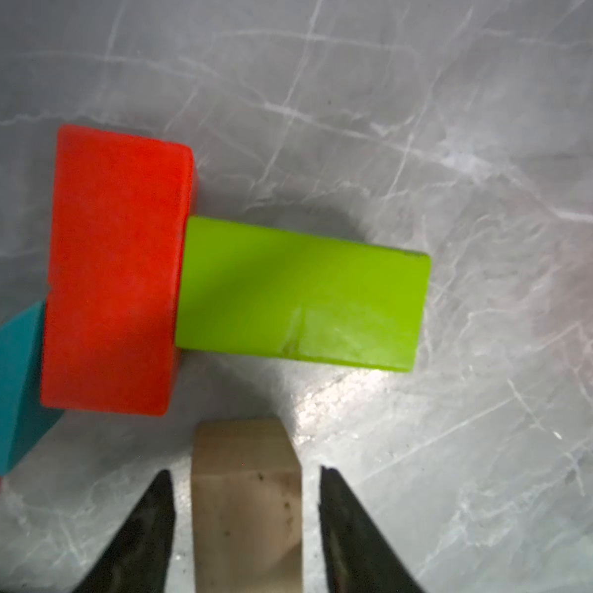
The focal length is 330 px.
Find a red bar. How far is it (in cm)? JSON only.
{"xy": [126, 188], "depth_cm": 7.3}
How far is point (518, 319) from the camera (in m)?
0.119
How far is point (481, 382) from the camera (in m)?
0.120
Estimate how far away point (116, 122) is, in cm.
9.8
